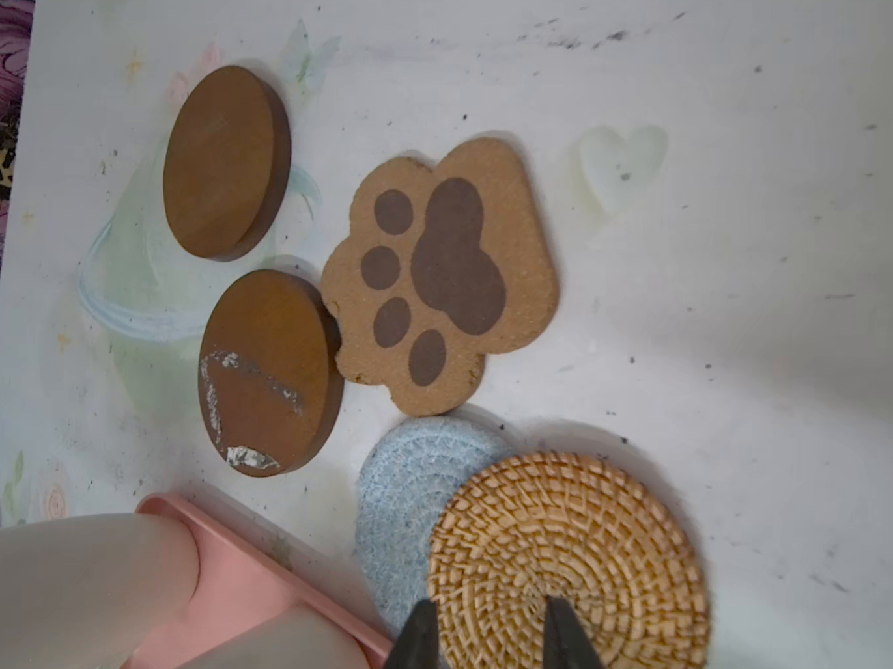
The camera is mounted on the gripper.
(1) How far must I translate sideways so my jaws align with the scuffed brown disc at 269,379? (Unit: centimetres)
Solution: Close to 12 centimetres to the left.
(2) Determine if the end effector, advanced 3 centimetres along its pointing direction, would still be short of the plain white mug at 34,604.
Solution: Yes.
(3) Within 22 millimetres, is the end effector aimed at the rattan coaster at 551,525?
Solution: No.
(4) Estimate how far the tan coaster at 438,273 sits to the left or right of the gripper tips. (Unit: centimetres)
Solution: Around 2 centimetres to the left.
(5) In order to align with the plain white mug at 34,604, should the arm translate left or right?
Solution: My answer: left.
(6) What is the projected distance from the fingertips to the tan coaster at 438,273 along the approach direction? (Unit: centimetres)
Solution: About 14 centimetres.
